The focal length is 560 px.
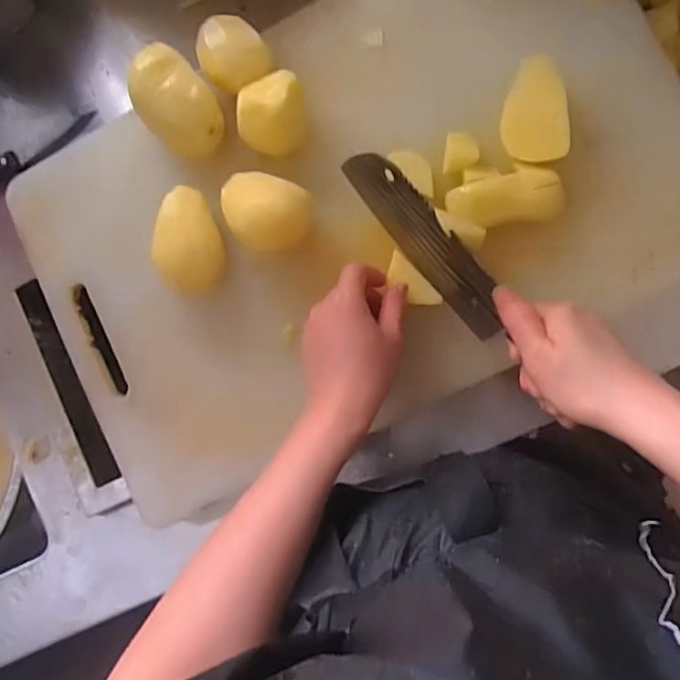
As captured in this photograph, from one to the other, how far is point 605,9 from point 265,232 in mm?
308

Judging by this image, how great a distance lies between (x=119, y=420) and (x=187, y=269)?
0.154 metres

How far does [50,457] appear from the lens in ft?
1.725

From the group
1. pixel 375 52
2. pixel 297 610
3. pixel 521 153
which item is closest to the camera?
pixel 297 610

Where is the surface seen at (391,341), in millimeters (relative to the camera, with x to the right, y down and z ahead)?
(35, 1, 381)

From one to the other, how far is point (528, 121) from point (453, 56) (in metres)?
0.091

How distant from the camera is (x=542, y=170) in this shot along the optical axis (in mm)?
408

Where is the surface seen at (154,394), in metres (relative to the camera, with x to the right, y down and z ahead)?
(-0.160, 0.047, 0.481)

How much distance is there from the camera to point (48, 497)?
0.527 m

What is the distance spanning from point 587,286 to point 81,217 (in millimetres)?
427

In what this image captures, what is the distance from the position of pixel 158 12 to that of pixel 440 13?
33.5cm

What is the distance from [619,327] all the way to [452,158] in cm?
18.0

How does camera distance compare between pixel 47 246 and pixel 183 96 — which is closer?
pixel 183 96

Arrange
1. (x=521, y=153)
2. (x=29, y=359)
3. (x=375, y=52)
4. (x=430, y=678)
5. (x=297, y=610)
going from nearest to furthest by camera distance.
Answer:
(x=430, y=678)
(x=297, y=610)
(x=521, y=153)
(x=375, y=52)
(x=29, y=359)

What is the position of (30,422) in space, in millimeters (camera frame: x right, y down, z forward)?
(-295, 79, 531)

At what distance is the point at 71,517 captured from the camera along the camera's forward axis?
0.524 meters

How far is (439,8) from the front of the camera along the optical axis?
45.2 centimetres

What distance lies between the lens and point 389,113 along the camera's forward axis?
0.450 m

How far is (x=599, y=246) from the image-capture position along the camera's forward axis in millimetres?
423

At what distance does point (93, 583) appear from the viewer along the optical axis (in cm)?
51.9

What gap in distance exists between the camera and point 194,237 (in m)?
0.433

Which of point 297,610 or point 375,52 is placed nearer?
point 297,610
